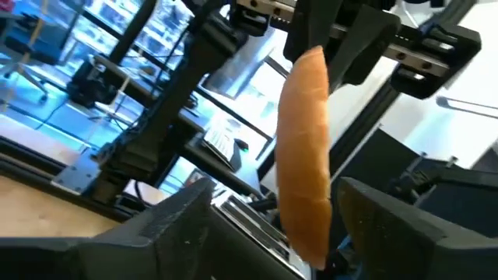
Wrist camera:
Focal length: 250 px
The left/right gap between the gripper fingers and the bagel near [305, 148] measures 1 centimetre to the right.
